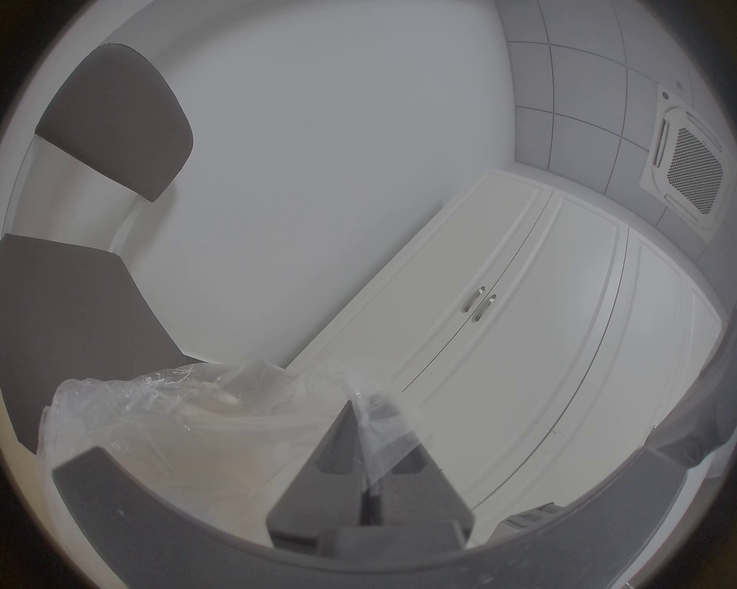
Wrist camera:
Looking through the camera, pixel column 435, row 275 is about 70.9 centimetres away.
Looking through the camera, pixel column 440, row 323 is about 62.0 centimetres away.
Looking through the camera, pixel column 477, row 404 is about 46.6 centimetres away.
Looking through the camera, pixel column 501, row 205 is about 72.2 centimetres away.
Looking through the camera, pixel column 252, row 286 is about 72.2 centimetres away.
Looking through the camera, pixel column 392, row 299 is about 73.6 centimetres away.
